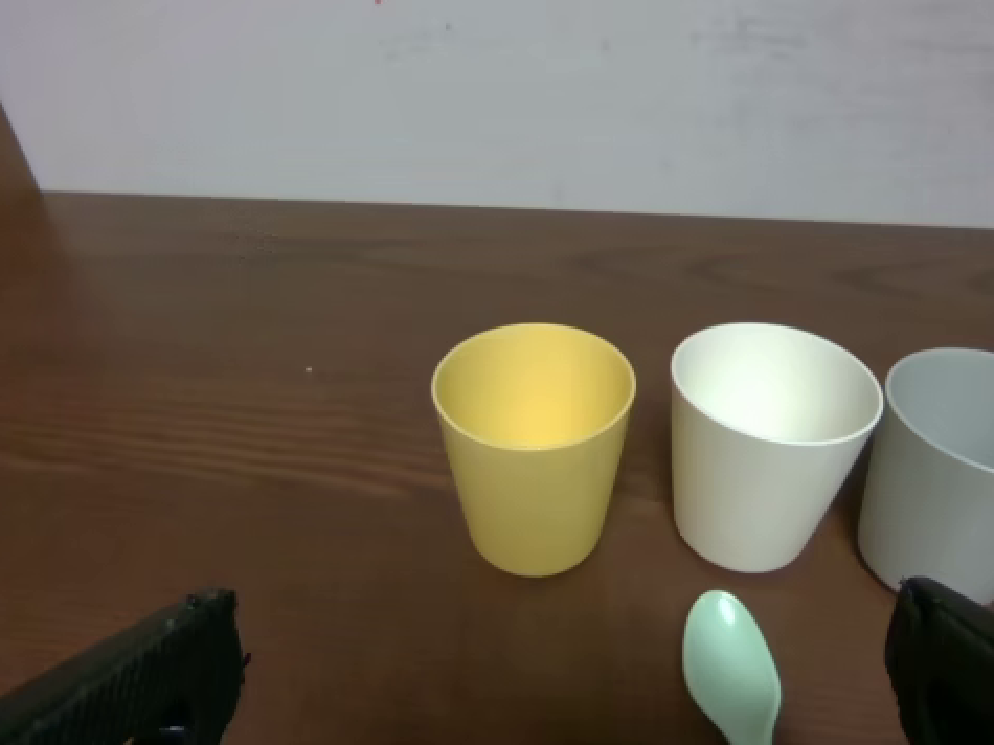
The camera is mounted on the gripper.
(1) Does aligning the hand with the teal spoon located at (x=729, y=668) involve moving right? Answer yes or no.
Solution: yes
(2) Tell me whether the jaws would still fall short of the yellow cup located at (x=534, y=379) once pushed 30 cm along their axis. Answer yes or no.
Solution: no
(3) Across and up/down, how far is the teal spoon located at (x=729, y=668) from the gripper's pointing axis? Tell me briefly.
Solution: It's 6 cm to the right and 13 cm down.
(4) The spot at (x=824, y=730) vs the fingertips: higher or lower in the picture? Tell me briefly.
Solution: The spot at (x=824, y=730) is lower in the picture.
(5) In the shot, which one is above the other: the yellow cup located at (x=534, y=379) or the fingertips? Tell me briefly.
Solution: The yellow cup located at (x=534, y=379) appears above the fingertips in the shot.
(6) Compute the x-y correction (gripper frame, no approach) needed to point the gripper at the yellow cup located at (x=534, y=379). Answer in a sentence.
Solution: It's 1 cm to the left and 6 cm down in the gripper's frame.
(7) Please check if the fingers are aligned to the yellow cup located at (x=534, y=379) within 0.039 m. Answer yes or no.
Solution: no
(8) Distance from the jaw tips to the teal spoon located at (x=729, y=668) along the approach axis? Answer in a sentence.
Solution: The approach depth from the fingertips to the teal spoon located at (x=729, y=668) is about 10 cm.
